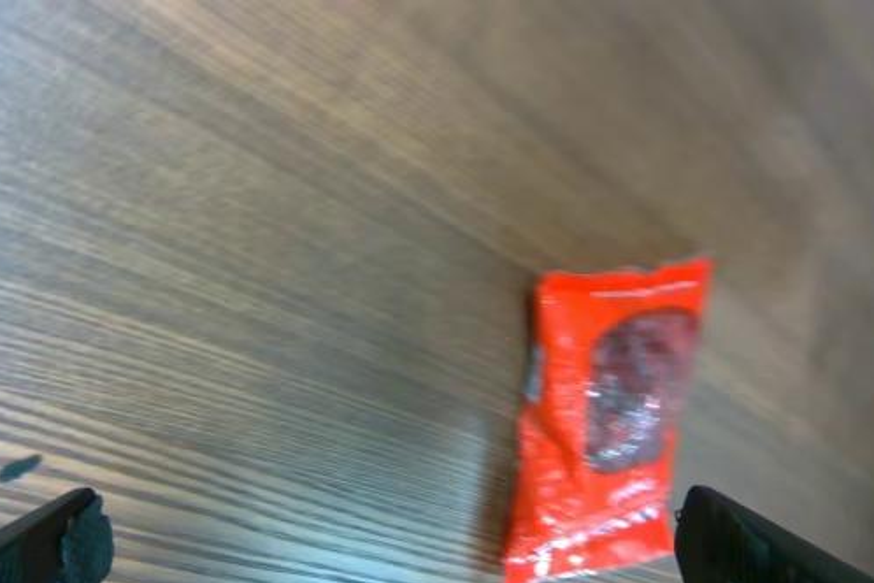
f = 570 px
(1) How long is it, the red packet at pixel (616, 325)? No need to be exact.
Solution: 16 cm
(2) Distance of the red packet at pixel (616, 325) from the lens? No need to be exact.
Solution: 27 cm
